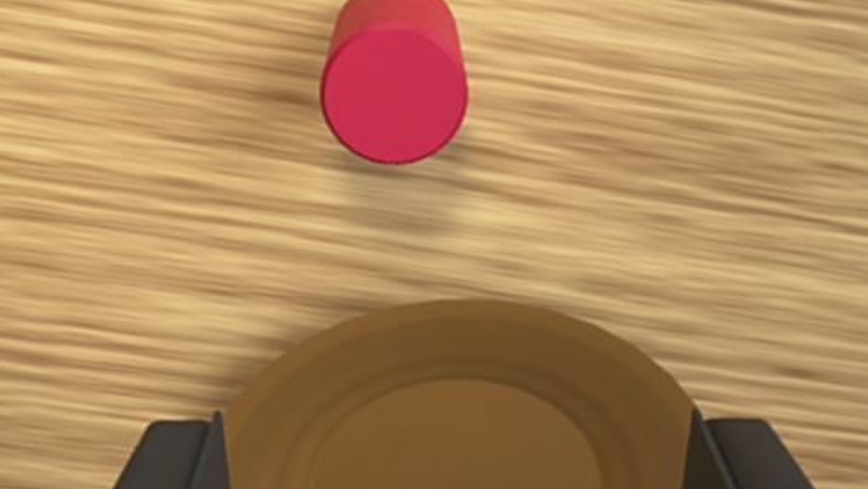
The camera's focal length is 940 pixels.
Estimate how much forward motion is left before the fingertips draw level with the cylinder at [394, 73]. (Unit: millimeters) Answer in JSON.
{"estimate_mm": 136}
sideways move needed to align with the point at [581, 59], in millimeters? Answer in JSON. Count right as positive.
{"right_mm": 43}
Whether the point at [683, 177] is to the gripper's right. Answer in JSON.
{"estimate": true}
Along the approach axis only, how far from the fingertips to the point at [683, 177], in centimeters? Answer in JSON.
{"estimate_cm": 19.0}
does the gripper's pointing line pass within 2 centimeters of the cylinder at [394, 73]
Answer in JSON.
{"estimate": true}
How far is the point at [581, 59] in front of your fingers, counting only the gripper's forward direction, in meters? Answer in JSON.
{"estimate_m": 0.189}
